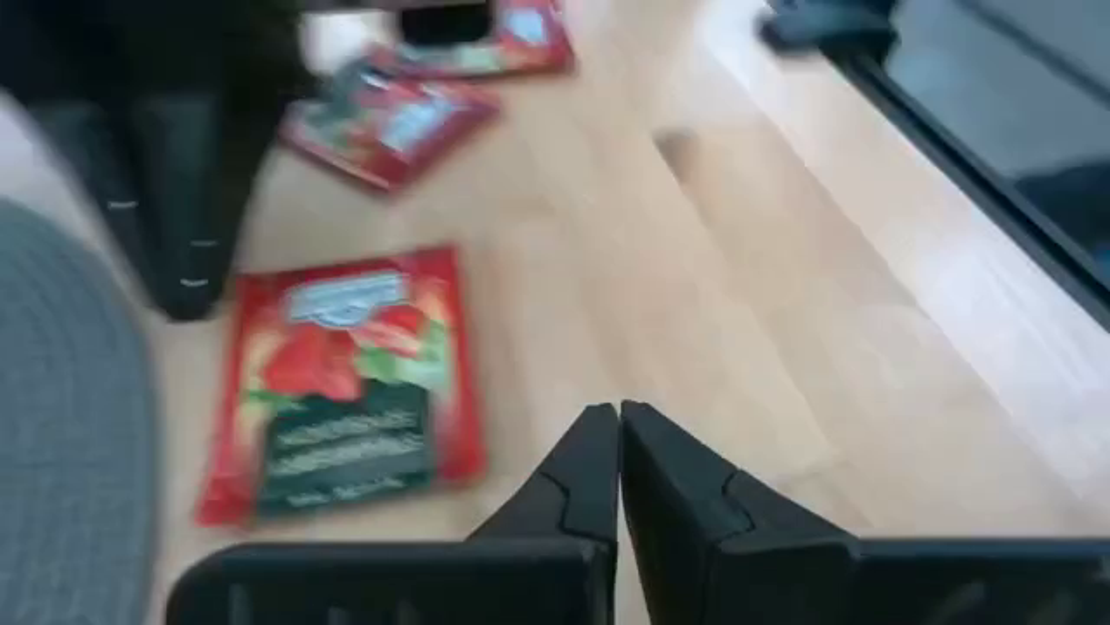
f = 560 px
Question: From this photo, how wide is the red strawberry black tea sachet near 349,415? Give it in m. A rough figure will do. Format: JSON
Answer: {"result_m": 0.06}

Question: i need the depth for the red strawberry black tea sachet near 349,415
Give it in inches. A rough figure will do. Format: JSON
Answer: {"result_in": 6}

